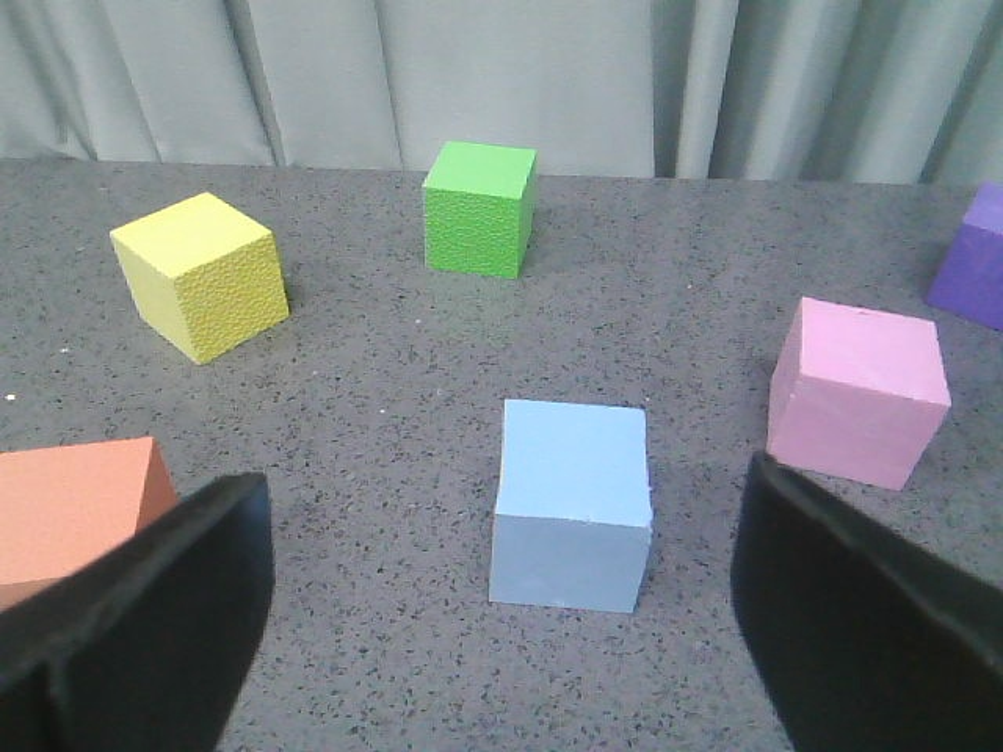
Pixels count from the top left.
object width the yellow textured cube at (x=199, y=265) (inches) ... 3
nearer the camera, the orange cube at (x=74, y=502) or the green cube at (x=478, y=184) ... orange cube
